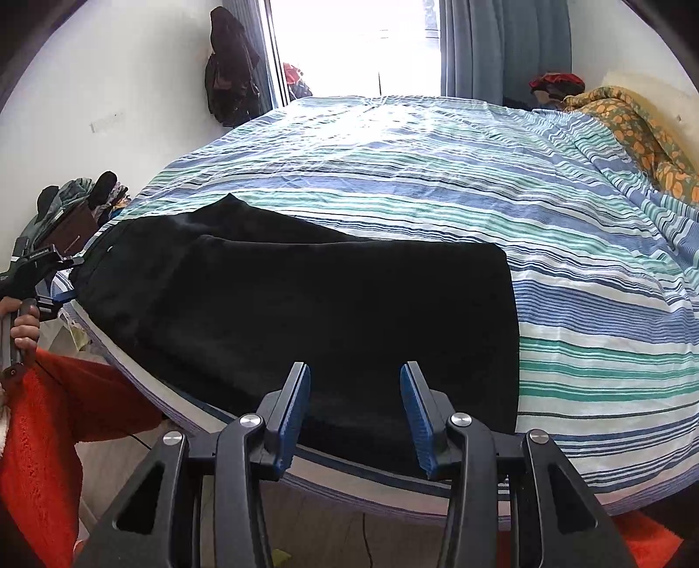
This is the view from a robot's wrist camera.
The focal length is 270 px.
Tell me if the spot at (238, 432) is farther away than the striped bed located at (568, 262). True or false? False
Camera distance of the spot at (522, 103) (inches)? 55.6 in from the camera.
the depth at the spot at (314, 424) (inches)? Roughly 5.6 in from the viewpoint.
distance camera the spot at (164, 199)
Measure in inches. Approximately 19.1 in.
